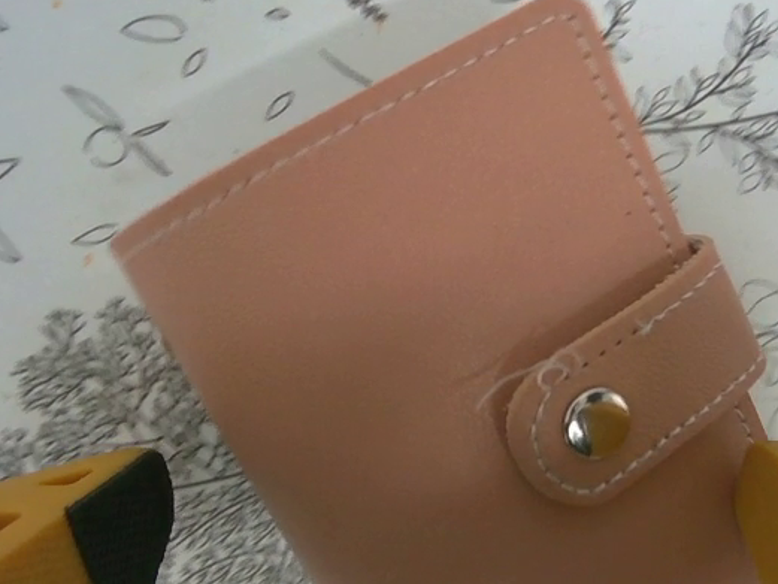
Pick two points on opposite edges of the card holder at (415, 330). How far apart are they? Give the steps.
Physical span: about 7.4 cm
Edges: (268, 505), (720, 263)
Span in pixels = sqrt((720 - 268)^2 + (505 - 263)^2) = 513 px
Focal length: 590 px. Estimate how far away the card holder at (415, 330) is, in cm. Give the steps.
Distance from the camera = focal length * physical span / span in pixels = 590 * 7.4 / 513 = 8.5 cm
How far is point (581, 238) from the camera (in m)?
0.083
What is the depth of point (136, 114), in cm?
9.7
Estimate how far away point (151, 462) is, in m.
0.090
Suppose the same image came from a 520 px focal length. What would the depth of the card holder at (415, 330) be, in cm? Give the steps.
Distance from the camera = focal length * physical span / span in pixels = 520 * 7.4 / 513 = 7.5 cm
